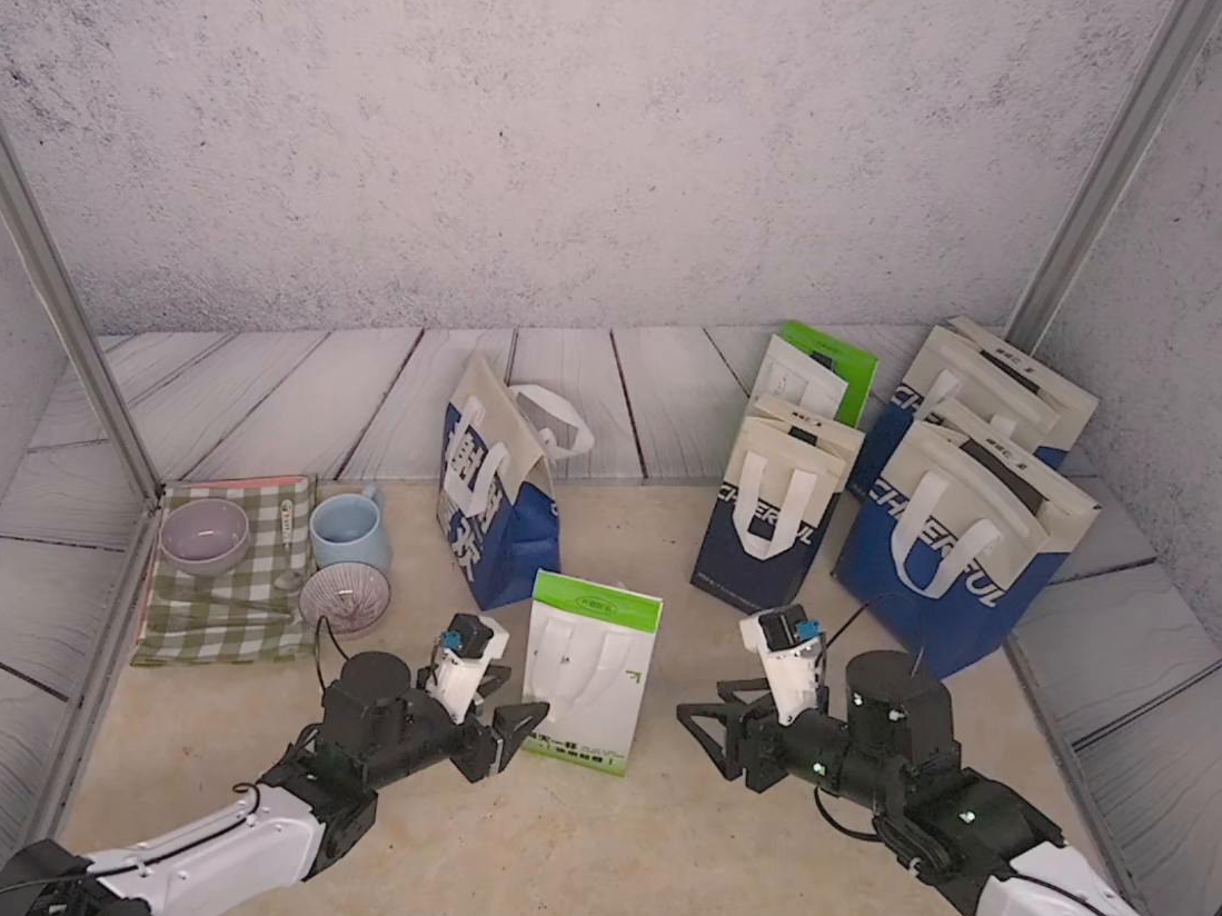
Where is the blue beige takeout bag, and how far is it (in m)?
(962, 362), 1.011 m
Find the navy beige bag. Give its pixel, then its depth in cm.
(791, 457), 91.1 cm
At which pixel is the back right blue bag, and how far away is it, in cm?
(944, 553), 94.6 cm
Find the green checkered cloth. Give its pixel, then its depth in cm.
(250, 613), 108.7 cm
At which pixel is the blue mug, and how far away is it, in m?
(346, 526), 1.124 m
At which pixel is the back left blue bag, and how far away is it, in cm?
(503, 445), 96.8 cm
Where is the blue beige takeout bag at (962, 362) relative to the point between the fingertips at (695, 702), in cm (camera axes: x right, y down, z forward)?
37.5, -36.5, 23.4
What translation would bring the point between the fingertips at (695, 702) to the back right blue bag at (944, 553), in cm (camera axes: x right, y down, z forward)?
32.0, -13.6, 16.9
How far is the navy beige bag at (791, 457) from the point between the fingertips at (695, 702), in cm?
30.6
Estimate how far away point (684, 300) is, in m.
1.053
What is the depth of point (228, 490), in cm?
122.6
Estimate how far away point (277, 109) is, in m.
0.879
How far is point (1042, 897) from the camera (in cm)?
51.0
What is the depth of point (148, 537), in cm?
121.9
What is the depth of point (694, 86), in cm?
86.4
